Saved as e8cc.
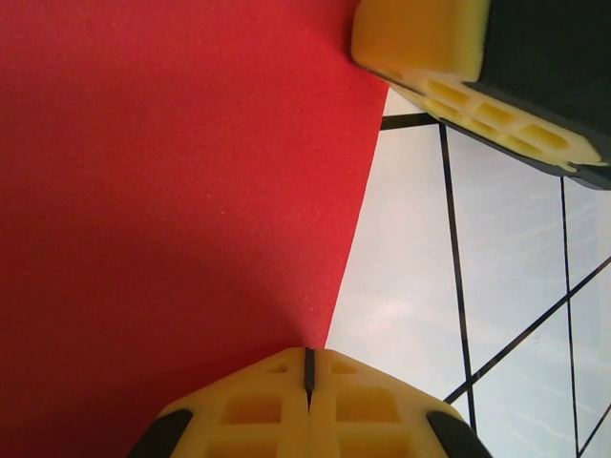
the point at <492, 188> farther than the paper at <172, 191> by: 8 cm
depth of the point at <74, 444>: 7 cm
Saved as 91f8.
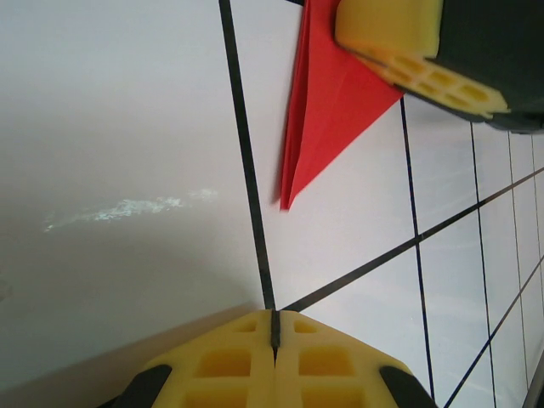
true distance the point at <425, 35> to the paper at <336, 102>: 4 cm
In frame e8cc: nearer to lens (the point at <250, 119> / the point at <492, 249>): The point at <250, 119>
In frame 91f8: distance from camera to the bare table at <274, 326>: 8 cm
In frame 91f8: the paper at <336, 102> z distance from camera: 12 cm
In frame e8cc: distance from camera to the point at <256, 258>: 9 cm
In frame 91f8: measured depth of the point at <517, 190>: 31 cm
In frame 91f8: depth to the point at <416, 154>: 17 cm
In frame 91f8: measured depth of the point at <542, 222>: 39 cm
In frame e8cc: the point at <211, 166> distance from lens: 8 cm
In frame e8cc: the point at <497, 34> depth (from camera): 7 cm
